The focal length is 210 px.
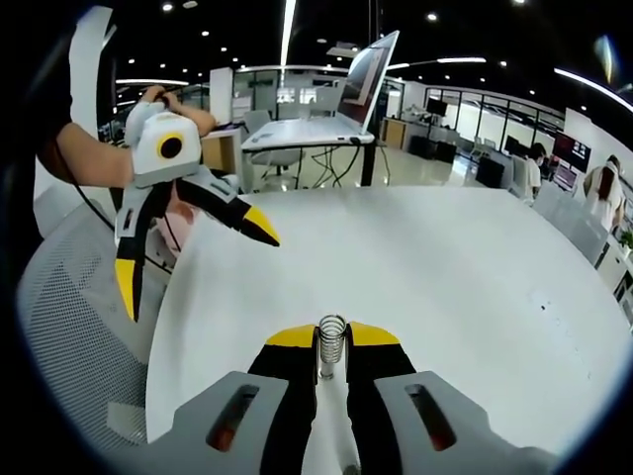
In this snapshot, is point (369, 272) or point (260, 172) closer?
point (369, 272)

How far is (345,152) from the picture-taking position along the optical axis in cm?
336.3

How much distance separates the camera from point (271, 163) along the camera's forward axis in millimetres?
1906

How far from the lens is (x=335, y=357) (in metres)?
0.120

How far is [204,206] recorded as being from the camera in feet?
0.655

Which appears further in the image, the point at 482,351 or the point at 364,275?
the point at 364,275

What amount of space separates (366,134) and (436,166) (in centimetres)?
427.2

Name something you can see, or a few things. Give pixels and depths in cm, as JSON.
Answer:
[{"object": "spring", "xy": [331, 337], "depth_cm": 11.4}]

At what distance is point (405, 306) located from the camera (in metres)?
0.241

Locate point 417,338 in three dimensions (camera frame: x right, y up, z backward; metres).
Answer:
(0.106, -0.119, -0.201)

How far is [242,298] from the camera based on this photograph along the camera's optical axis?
241mm

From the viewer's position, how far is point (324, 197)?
0.488 m

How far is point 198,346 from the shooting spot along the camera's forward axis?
176 mm

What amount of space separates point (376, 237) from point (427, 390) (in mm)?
327

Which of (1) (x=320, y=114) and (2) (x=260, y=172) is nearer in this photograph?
(2) (x=260, y=172)

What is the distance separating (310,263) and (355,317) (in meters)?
0.107

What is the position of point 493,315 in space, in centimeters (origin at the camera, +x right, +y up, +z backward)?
(24.3, -11.7, -21.3)

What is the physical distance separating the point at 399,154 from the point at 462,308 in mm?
4495
